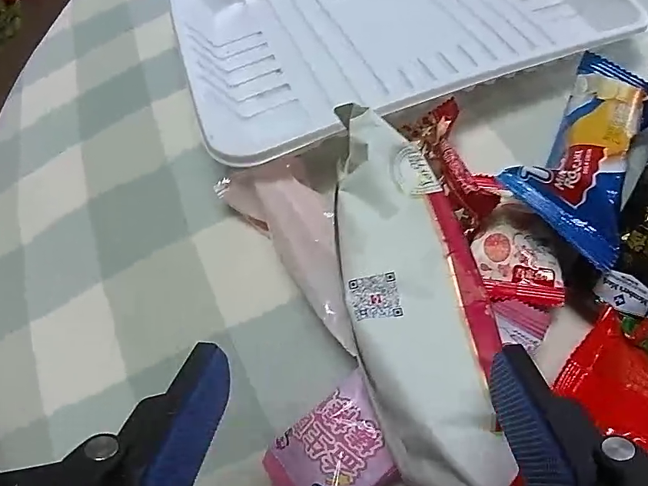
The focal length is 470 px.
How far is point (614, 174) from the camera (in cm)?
18.9
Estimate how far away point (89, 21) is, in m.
0.359
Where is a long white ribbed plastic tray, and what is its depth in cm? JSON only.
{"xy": [404, 23], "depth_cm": 30.1}
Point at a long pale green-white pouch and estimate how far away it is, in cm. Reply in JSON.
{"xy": [412, 300], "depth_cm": 17.1}
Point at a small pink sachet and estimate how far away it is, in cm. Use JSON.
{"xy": [327, 454], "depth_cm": 15.9}
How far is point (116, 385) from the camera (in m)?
0.197
